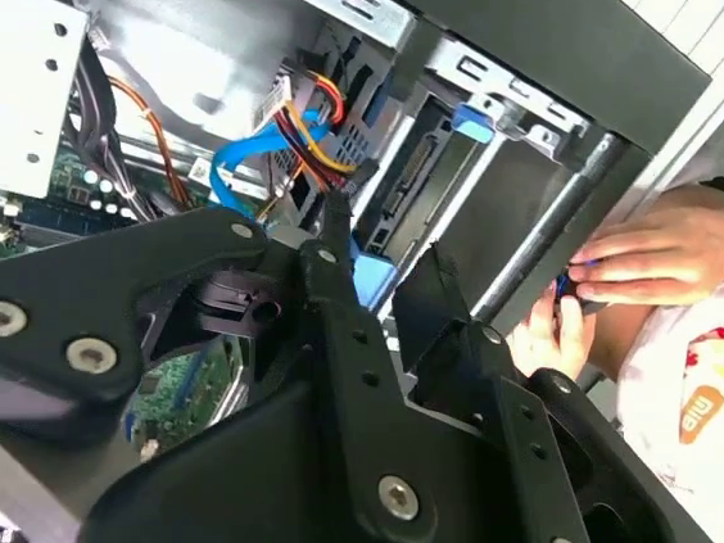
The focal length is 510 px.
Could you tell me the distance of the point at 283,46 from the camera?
312 mm

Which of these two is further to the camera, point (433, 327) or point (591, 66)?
point (591, 66)

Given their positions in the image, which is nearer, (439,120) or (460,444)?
(460,444)

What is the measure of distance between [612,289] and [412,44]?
0.38 m

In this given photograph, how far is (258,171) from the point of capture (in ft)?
1.16

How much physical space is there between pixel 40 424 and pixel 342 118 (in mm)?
220

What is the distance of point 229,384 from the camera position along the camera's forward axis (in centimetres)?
35.2

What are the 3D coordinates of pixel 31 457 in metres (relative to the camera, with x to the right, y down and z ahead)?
(-0.040, 0.022, 0.059)

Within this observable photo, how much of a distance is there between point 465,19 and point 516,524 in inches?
5.82

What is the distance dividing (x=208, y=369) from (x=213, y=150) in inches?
6.44

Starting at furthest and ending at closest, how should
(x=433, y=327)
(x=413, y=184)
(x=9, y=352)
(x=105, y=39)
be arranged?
1. (x=105, y=39)
2. (x=413, y=184)
3. (x=433, y=327)
4. (x=9, y=352)

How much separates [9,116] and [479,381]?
15.0cm

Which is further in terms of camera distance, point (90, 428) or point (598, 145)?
point (598, 145)

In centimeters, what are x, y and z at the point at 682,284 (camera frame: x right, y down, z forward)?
(28.3, 1.1, 45.7)

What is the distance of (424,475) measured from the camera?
0.07 meters

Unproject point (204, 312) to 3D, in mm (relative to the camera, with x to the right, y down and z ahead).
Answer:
(-35, 9, 111)

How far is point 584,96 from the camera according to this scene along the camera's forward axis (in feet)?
0.64

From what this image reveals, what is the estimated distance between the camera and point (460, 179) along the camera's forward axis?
0.740 feet

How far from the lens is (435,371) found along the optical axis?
0.13 m

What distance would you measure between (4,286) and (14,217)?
0.854 ft

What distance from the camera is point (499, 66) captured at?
0.18m

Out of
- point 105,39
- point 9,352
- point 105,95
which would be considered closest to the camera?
point 9,352

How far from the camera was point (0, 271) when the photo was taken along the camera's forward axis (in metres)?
0.07
